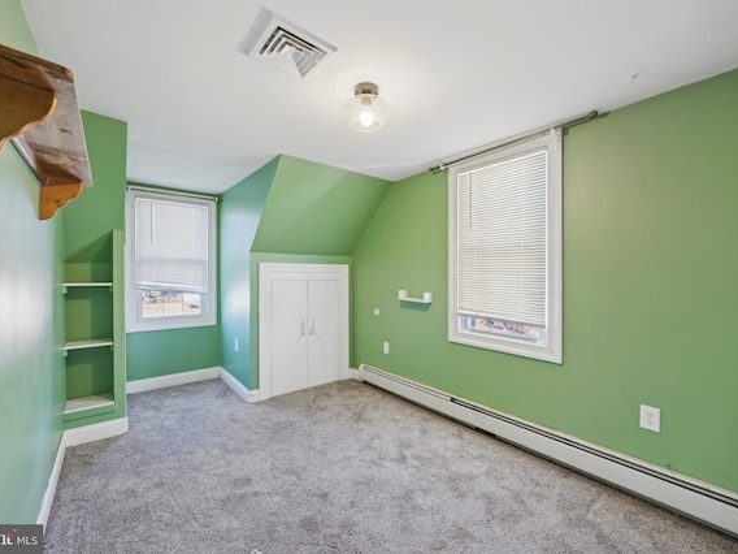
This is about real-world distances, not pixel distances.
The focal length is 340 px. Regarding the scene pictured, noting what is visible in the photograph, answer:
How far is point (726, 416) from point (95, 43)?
3.66m

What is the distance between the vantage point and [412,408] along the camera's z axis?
3.39m

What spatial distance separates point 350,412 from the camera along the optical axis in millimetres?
3299

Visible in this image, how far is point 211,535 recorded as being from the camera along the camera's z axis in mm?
1751

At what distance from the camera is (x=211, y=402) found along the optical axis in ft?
11.6

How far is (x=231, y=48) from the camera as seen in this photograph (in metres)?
1.57

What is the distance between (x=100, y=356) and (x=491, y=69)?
382cm

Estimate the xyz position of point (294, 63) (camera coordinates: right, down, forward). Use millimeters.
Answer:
(-377, -1076, 1686)

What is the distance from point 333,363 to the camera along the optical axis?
14.0ft

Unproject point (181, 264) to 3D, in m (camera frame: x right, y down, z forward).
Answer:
(-2.31, -0.15, 4.12)

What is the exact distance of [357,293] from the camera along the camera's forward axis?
14.4 ft

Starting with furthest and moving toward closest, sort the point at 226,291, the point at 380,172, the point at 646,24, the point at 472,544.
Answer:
the point at 226,291, the point at 380,172, the point at 472,544, the point at 646,24

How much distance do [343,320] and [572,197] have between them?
2.89 metres

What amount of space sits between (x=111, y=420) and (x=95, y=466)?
0.54 m

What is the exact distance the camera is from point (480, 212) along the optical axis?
9.65 feet

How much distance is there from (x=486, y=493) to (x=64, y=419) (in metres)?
3.16

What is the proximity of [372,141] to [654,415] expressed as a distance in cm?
264

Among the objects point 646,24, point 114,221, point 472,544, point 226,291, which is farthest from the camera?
point 226,291

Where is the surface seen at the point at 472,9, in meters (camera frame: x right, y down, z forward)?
(0.42, -1.08, 1.35)

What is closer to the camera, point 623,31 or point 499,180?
point 623,31

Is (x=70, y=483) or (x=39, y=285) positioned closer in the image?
(x=39, y=285)

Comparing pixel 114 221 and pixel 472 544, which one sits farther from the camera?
pixel 114 221

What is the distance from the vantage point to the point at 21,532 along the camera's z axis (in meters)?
1.31
